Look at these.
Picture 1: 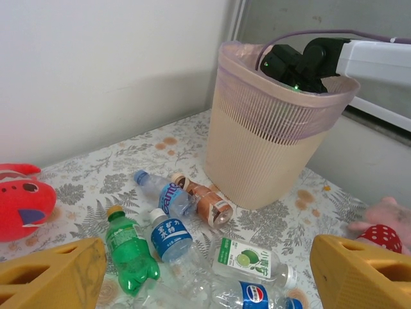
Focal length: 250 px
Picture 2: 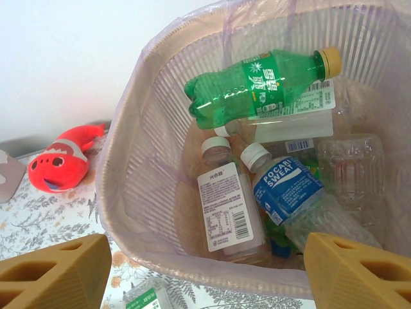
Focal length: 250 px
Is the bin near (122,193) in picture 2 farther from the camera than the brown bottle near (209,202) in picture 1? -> No.
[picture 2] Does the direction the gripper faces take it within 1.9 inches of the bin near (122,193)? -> No.
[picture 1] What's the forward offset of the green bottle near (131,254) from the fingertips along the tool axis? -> 8.8 inches.
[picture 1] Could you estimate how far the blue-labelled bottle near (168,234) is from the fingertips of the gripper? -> 13.9 inches.
